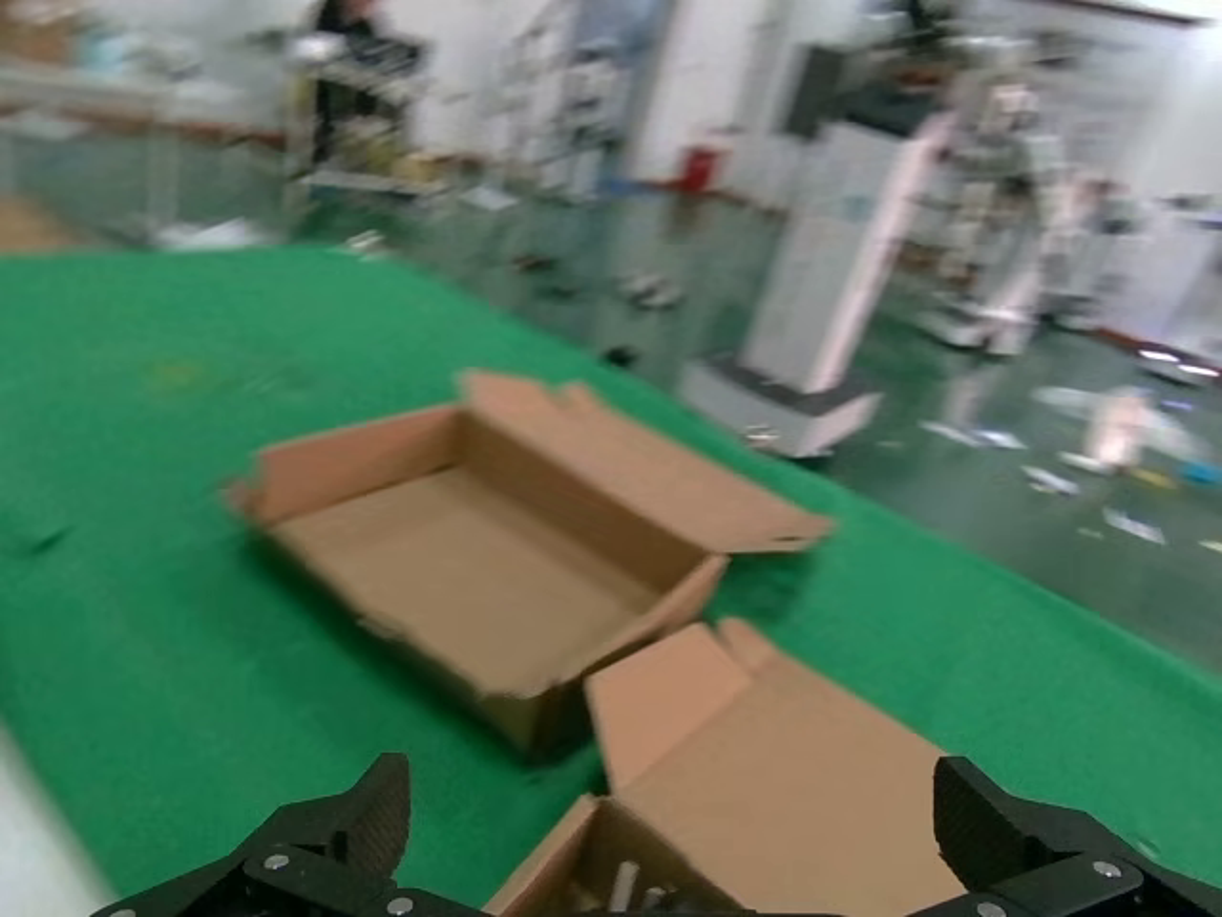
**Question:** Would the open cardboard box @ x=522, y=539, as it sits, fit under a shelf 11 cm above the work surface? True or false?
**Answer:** True

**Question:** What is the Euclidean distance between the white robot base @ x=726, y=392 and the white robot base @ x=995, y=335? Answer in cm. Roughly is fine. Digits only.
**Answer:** 347

